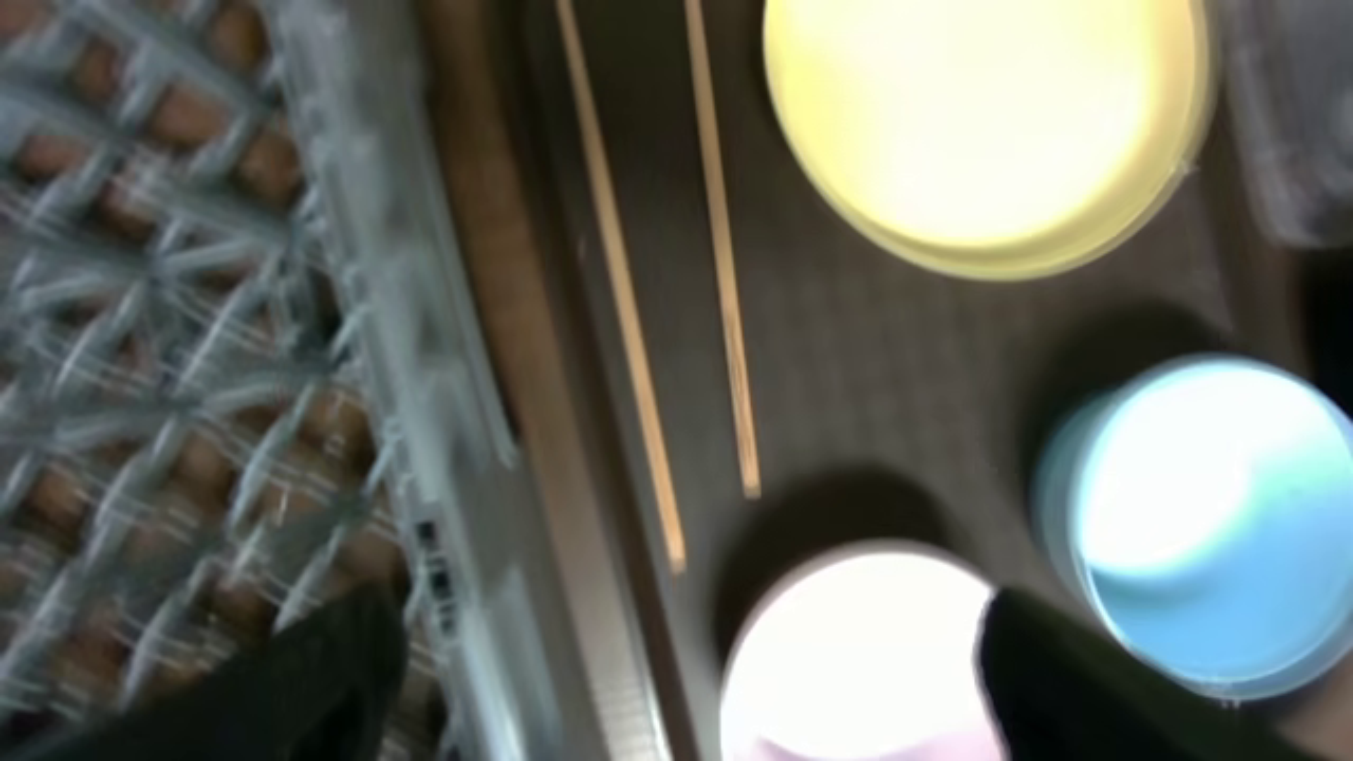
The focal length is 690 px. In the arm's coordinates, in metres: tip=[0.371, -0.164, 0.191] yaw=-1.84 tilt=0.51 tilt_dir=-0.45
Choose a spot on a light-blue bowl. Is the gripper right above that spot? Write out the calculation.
Light-blue bowl: at (1195, 468)
Where the gripper would land: (633, 483)
Offset right in the image: about 0.242 m
Offset up in the image: about 0.006 m
Image right, in the arm's axes = (cos(yaw), sin(yaw)) = (cos(-1.84), sin(-1.84)) = (-0.266, -0.964)
Image up, in the arm's axes = (-sin(yaw), cos(yaw)) = (0.964, -0.266)
Move = offset right * image right + offset up * image up = 0.242 * (-0.266, -0.964) + 0.006 * (0.964, -0.266) = (-0.059, -0.235) m
New position = tip + move = (0.371, -0.164) + (-0.059, -0.235) = (0.312, -0.399) m
Length of the move = sqrt((-0.059)^2 + (-0.235)^2) = 0.242 m
Lined up (within 0.02 m)? 0.242 >= 0.02, so no
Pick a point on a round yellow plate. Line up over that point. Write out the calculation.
Round yellow plate: at (994, 119)
Where the gripper would land: (633, 483)
Offset right in the image: about 0.153 m
Offset up in the image: about 0.154 m
Image right, in the arm's axes = (cos(yaw), sin(yaw)) = (cos(-1.84), sin(-1.84)) = (-0.266, -0.964)
Image up, in the arm's axes = (-sin(yaw), cos(yaw)) = (0.964, -0.266)
Move = offset right * image right + offset up * image up = 0.153 * (-0.266, -0.964) + 0.154 * (0.964, -0.266) = (0.108, -0.188) m
New position = tip + move = (0.371, -0.164) + (0.108, -0.188) = (0.479, -0.352) m
Length of the move = sqrt(0.108^2 + (-0.188)^2) = 0.217 m
Already lined up (within 0.02 m)? 0.217 >= 0.02, so no
